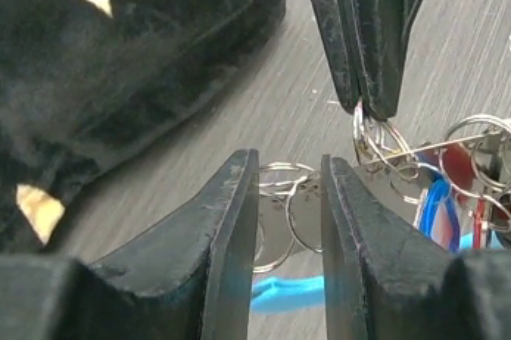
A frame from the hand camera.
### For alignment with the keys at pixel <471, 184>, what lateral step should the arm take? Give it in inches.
2.1 in right.

